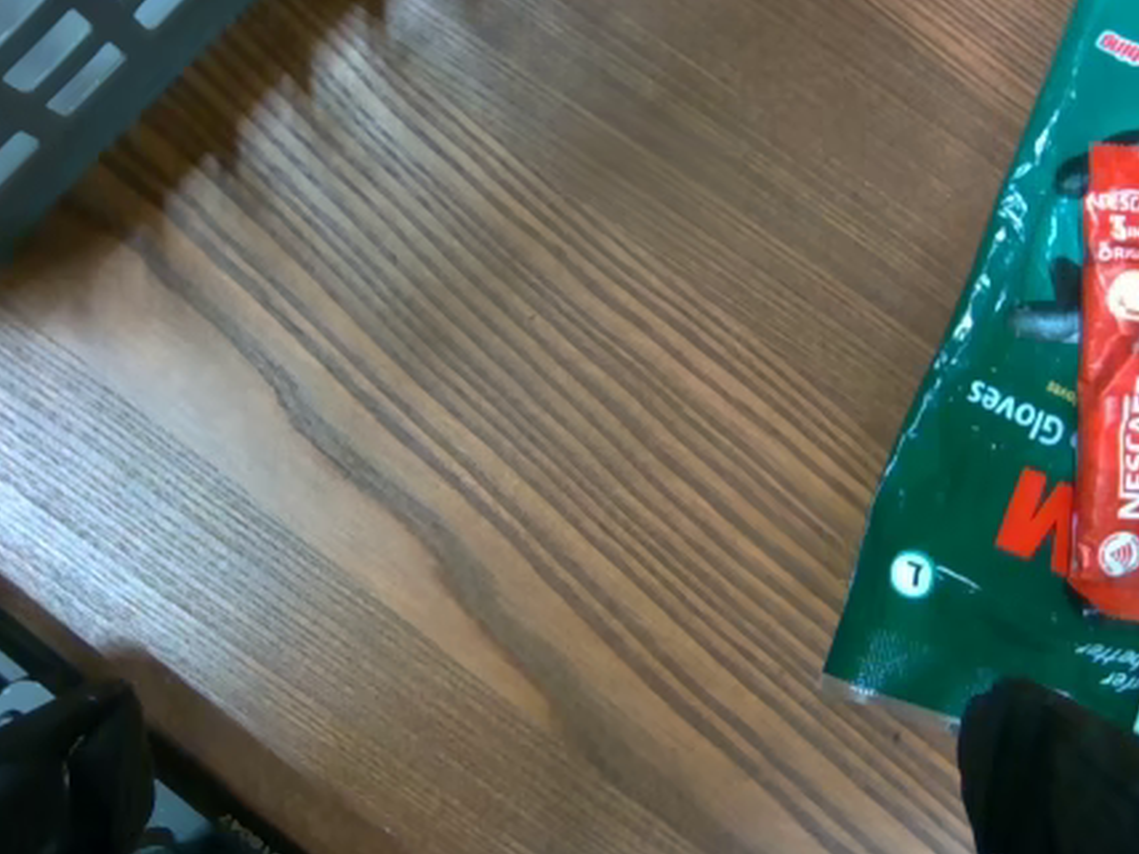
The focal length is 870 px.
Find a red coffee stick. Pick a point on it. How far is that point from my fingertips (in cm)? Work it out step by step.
Where the fingertips would meet: at (561, 725), depth ≈ 9.5 cm
Red coffee stick: at (1132, 174), depth ≈ 28.4 cm
Forward = object depth − fingertip depth = 28.4 − 9.5 = 18.9 cm
Right of the fingertips ≈ 18.7 cm
Down from the fingertips ≈ -11.5 cm
Total distance = √(forward² + right² + down²) = √(18.9² + 18.7² + (-11.5)²) = 29.0 cm
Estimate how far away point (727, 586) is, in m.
0.298
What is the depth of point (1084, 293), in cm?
28.2
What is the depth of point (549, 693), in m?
0.296
